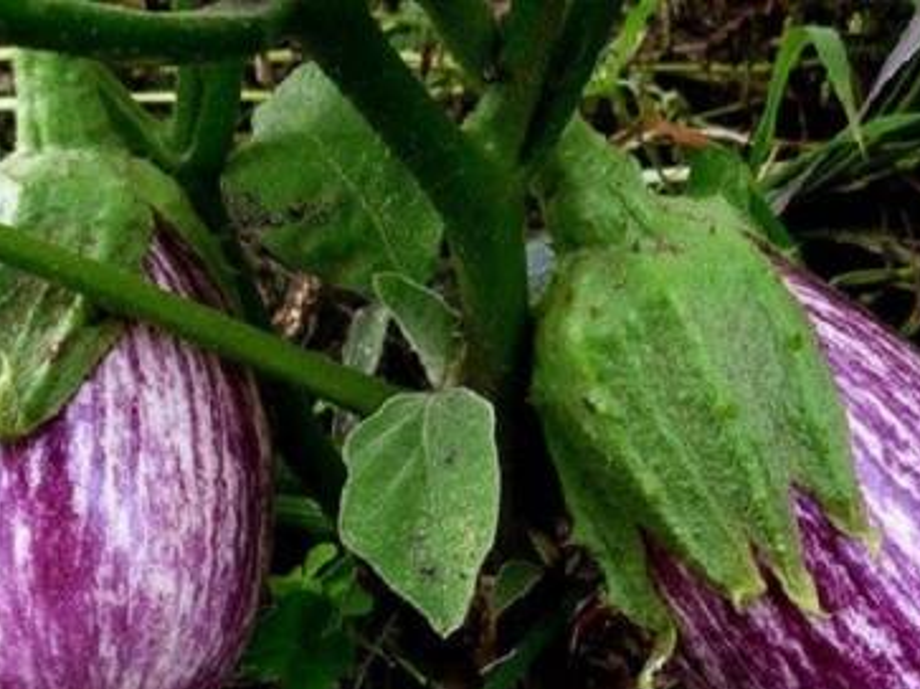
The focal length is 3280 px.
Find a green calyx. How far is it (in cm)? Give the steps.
Pixel: (680, 388)
Edge pixels: (584, 125), (751, 596)
Size in the image = sqrt((751 - 584)^2 + (596 - 125)^2) = 500 px
Physical size: about 9.5 cm
Depth = focal length * physical size / size in the image = 3280 * 9.5 / 500 = 62.3 cm
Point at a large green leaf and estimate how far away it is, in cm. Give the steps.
Pixel: (424, 497)
Edge pixels: (424, 393), (434, 629)
Size in the image = sqrt((434 - 424)^2 + (629 - 393)^2) = 236 px
Physical size: about 4.5 cm
Depth = focal length * physical size / size in the image = 3280 * 4.5 / 236 = 62.5 cm
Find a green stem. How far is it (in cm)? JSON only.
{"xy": [158, 310], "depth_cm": 62.8}
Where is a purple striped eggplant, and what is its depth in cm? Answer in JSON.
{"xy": [911, 611], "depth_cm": 62.3}
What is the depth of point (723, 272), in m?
0.625
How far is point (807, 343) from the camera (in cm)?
62.6
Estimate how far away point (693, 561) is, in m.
0.624
